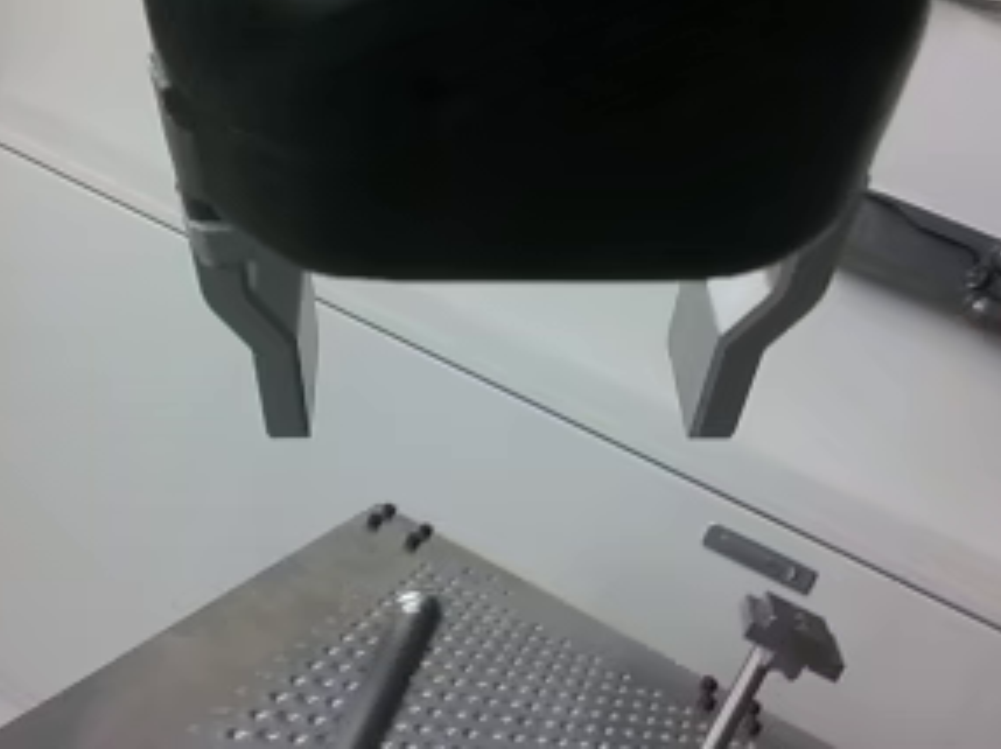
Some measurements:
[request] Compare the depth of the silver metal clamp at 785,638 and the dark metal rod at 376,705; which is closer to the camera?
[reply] dark metal rod
